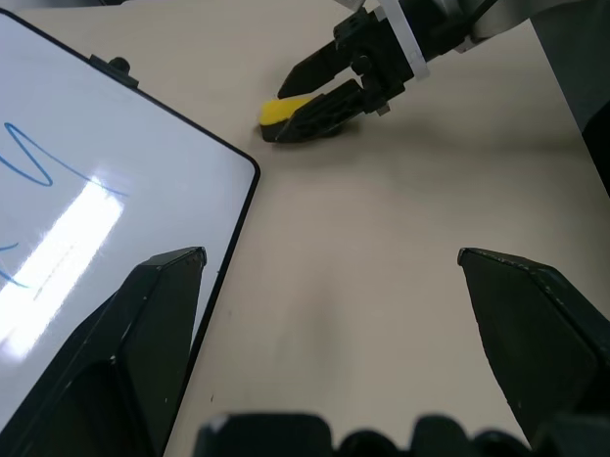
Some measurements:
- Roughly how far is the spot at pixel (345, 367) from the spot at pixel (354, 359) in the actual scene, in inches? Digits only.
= 0.3
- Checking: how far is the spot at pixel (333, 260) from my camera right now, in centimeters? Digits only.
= 24.8
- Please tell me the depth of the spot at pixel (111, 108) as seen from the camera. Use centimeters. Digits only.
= 23.6
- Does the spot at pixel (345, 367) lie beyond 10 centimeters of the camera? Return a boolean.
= true
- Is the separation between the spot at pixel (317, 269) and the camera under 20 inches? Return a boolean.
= true
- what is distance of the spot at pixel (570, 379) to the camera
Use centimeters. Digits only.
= 6.4
